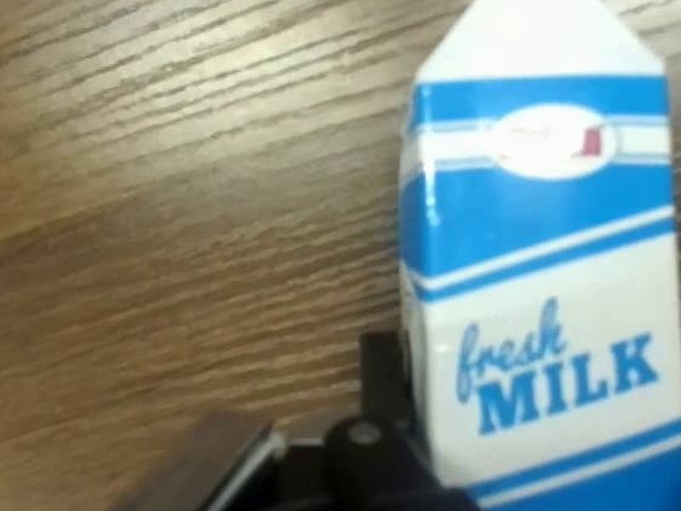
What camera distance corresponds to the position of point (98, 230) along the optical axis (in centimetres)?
20.0

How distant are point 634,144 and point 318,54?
81 millimetres

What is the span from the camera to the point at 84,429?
0.652 ft

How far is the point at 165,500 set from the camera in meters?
0.108

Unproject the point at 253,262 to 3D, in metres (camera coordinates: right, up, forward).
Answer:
(-0.019, -0.002, 0.193)

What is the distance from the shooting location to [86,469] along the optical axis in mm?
198

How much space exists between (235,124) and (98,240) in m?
0.040

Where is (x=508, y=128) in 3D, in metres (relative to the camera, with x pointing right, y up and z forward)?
(0.025, 0.019, 0.133)

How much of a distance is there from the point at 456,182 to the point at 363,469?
4.5cm

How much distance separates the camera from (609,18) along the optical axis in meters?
0.137

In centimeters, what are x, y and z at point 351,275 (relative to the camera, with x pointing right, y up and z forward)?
(0.2, -0.4, 18.9)

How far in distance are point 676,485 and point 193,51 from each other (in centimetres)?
13.3

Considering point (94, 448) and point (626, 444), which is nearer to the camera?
point (626, 444)

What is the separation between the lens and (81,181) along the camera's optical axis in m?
0.201

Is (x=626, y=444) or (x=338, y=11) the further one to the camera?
(x=338, y=11)

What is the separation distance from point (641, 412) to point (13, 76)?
15.4 cm

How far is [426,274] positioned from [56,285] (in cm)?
10.3

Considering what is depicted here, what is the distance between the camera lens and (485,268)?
5.16 inches

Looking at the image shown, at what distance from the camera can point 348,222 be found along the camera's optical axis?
19.0 centimetres

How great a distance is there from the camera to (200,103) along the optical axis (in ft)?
0.645

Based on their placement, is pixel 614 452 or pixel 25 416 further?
pixel 25 416
